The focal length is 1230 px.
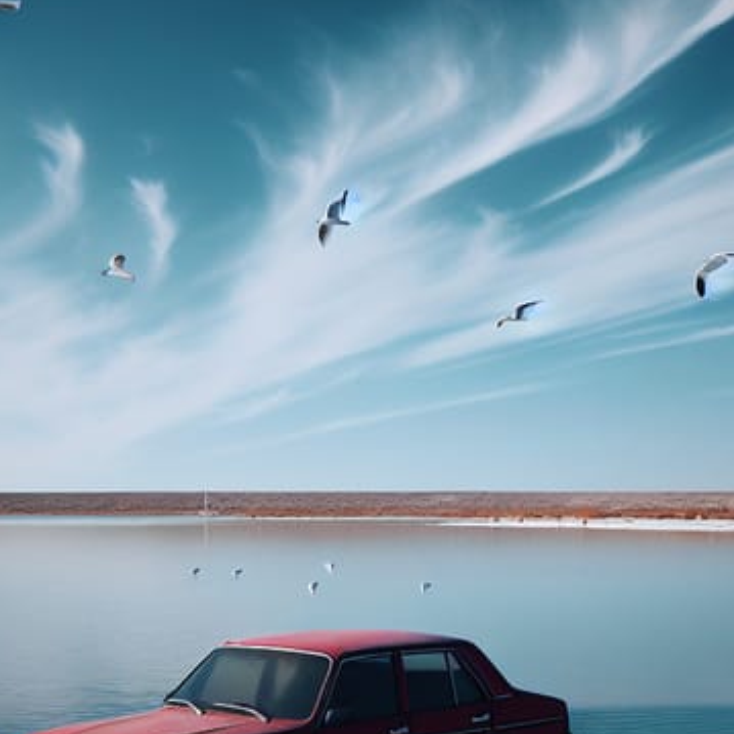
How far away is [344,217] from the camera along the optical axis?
1905 centimetres

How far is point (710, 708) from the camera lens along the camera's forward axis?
52.2ft

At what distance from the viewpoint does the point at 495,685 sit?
471 inches

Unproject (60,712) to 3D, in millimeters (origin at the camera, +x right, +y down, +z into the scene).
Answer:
(-3937, 4440, 15376)

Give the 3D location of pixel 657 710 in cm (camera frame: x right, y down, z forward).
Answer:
(384, 455, 1583)

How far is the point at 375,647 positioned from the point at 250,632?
13.9 m

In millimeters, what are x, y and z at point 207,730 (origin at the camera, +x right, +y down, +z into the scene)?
(-1320, 3013, 9891)

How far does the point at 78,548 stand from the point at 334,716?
190 feet

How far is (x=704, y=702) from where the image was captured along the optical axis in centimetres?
1642

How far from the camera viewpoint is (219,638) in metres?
23.2

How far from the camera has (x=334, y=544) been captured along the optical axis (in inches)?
2895

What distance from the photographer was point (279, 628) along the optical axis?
25.2 m

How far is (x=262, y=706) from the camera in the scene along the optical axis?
1054cm

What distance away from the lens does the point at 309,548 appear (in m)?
66.6
